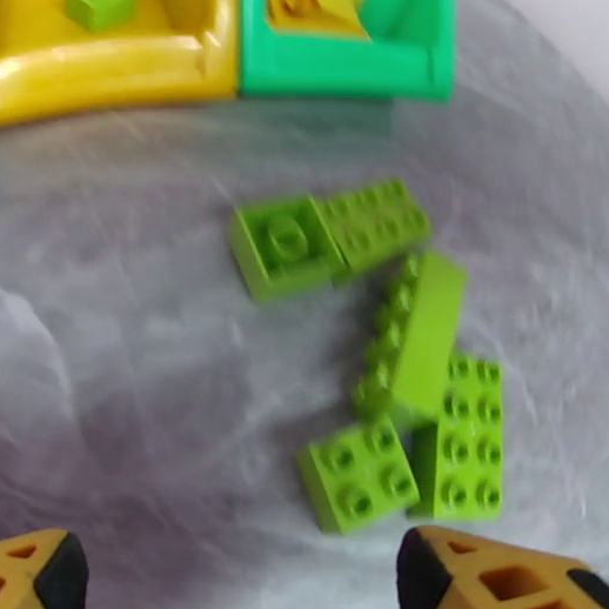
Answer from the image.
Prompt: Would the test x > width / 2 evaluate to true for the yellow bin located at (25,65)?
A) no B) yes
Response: A) no

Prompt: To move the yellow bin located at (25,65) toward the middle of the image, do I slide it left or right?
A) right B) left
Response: A) right

